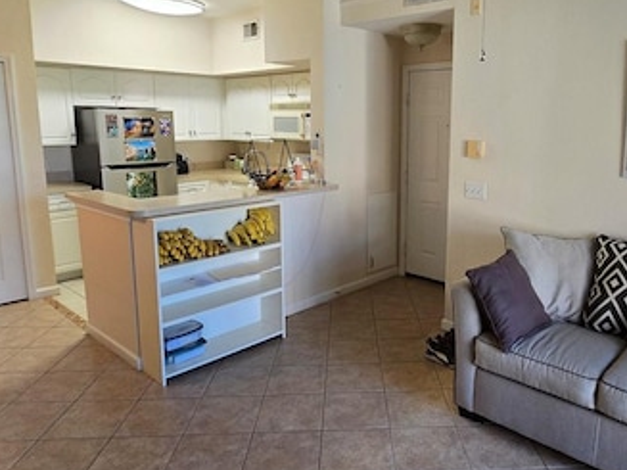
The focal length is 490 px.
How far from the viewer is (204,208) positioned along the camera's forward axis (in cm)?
306

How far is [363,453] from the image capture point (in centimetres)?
238

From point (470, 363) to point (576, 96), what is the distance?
163 centimetres

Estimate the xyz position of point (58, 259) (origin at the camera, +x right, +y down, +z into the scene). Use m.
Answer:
(-2.34, 0.20, 5.15)

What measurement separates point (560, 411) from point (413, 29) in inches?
117

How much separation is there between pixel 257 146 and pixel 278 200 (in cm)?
283

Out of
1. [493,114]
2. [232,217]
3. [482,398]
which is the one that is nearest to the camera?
[482,398]

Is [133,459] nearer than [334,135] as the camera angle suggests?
Yes

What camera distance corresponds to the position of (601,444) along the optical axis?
2.00 meters

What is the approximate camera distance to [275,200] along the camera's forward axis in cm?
341

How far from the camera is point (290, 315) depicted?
409 centimetres

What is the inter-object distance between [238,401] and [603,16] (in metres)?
2.95

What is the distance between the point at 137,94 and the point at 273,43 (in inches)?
74.5

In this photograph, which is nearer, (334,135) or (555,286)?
(555,286)

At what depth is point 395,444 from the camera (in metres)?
2.42

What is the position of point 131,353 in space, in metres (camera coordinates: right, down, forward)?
(-1.08, 0.72, 3.34)

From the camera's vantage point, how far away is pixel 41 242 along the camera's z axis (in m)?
4.64

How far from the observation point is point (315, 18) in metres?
3.88

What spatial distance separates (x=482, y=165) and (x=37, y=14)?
4.02 metres

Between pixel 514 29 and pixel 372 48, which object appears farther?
pixel 372 48

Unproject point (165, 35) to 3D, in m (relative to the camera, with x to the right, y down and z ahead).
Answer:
(-1.46, -2.08, 5.27)

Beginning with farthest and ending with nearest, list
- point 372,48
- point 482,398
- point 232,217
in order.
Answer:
point 372,48 > point 232,217 > point 482,398

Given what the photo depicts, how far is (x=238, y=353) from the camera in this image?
3.47m
